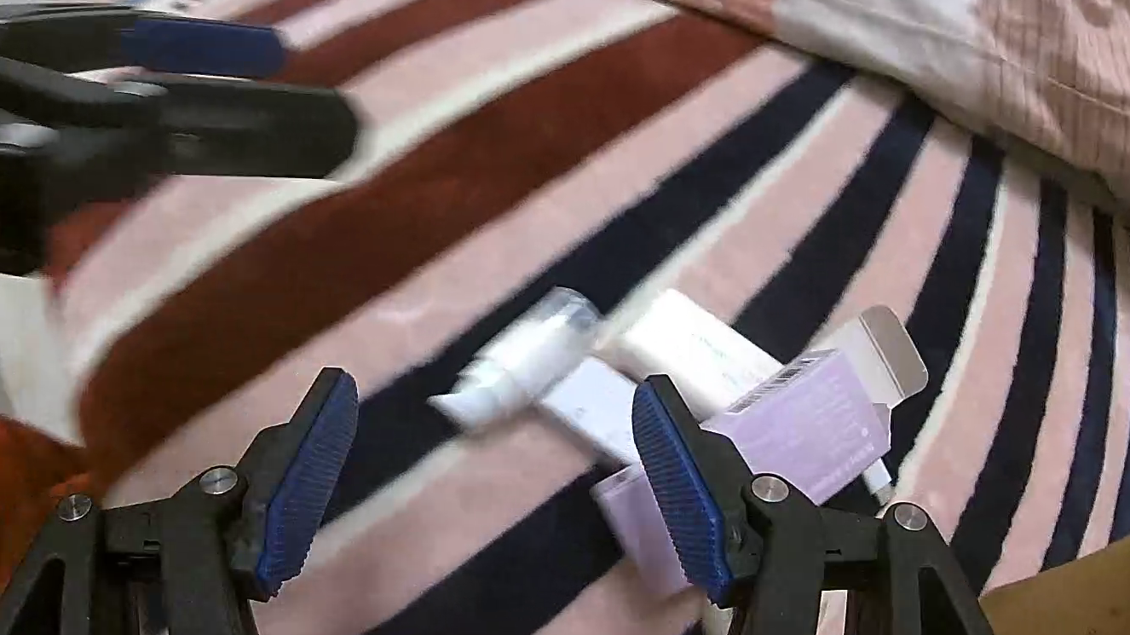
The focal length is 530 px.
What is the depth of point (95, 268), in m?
0.235
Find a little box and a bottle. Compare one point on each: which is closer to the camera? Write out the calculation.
Little box: at (805, 434), depth: about 12.2 cm
Bottle: at (524, 357), depth: about 17.8 cm
Depths: 12.2 < 17.8
Closer: little box
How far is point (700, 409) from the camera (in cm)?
15.8
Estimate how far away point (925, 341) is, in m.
0.172
